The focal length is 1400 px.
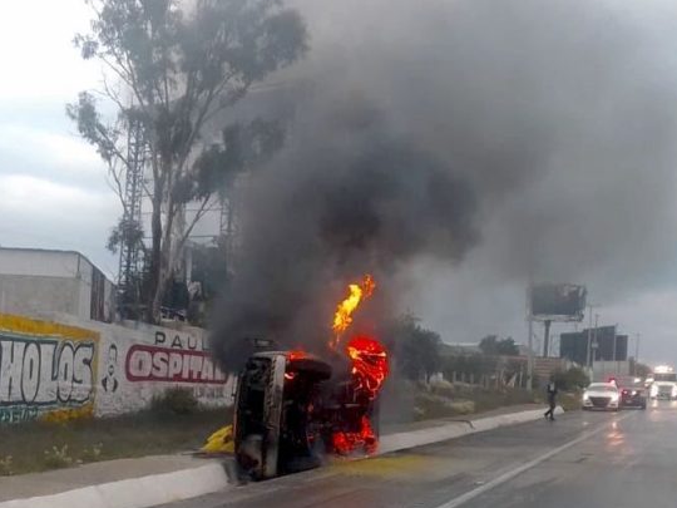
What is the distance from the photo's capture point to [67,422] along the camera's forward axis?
28588 mm

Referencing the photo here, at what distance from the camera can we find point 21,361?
26.9 m

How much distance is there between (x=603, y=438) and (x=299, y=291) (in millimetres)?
10485

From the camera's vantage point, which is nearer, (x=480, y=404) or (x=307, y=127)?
(x=307, y=127)

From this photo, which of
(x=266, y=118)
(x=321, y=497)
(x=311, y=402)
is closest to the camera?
(x=321, y=497)

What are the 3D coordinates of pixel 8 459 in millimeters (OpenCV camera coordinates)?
(-4242, 2638, 18052)

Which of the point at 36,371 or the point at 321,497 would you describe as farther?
the point at 36,371

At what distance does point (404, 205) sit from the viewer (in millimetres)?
29830

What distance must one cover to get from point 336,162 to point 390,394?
6523 millimetres

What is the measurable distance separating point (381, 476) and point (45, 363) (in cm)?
935

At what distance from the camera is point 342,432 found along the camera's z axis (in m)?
25.6

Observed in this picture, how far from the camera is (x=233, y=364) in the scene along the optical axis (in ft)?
101

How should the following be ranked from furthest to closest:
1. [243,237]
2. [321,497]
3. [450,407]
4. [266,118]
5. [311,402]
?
1. [450,407]
2. [266,118]
3. [243,237]
4. [311,402]
5. [321,497]

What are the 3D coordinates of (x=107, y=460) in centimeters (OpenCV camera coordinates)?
(-334, 298, 2025)

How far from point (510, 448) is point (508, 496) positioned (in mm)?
11946

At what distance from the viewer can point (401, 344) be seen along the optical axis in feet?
118

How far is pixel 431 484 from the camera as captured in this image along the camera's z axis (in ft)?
64.9

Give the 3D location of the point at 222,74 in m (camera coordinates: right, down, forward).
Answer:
(-3.24, -5.01, 38.93)

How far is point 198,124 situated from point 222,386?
24.2 feet

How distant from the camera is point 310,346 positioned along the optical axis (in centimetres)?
2784

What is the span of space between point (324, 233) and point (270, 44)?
30.7 feet

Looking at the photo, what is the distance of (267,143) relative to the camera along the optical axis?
118ft

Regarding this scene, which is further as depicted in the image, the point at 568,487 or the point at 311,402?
the point at 311,402
